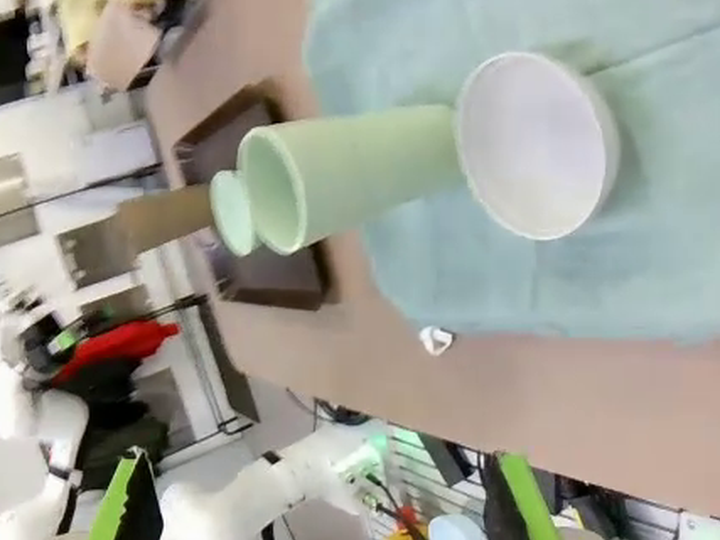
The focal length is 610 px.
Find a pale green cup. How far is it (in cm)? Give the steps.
Location: (317, 178)
Edge pixels: (342, 118), (360, 225)
Span in pixels = √((360 - 342)² + (225 - 118)²) = 109 px
Actual span ≈ 7.4 cm
Depth = focal length × actual span / span in pixels = 610 × 7.4 / 109 = 41.4 cm
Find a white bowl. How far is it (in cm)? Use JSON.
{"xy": [535, 127], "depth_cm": 38.6}
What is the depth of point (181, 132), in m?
1.036
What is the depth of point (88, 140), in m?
3.937
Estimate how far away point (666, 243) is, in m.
0.325
